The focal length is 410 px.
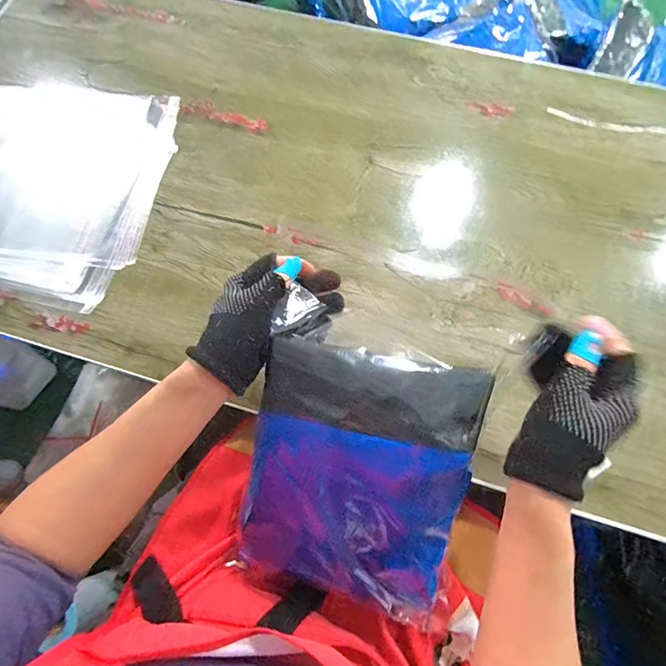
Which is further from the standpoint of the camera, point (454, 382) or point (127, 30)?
point (127, 30)

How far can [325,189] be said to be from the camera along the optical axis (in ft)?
1.744

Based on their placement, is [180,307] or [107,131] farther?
[107,131]

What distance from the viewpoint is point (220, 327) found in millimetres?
324

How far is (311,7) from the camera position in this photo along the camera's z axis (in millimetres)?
1224

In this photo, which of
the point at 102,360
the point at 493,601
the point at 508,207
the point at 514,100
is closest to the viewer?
the point at 493,601

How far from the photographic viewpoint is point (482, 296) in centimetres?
48.0

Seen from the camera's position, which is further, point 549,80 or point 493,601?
point 549,80

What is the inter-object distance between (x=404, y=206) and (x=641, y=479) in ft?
1.299

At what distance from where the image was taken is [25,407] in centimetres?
87.6

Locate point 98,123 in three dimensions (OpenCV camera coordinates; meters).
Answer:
(-0.332, -0.296, 0.579)

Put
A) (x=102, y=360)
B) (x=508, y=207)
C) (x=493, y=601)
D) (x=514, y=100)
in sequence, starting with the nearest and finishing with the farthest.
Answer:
(x=493, y=601) < (x=102, y=360) < (x=508, y=207) < (x=514, y=100)

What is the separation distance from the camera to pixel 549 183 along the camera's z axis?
0.530 metres

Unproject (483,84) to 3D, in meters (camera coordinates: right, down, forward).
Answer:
(0.213, -0.353, 0.580)

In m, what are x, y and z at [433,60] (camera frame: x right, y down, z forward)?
(0.147, -0.400, 0.599)

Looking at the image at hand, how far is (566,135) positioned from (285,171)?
1.264 feet

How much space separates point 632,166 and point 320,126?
1.374 ft

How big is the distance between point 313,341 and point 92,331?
28.8 cm

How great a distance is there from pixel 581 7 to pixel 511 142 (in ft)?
2.582

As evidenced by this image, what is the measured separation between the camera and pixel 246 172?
546 mm

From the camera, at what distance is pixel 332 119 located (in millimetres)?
572

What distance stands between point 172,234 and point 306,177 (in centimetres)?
18.6

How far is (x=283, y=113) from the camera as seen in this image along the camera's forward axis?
57.4 centimetres
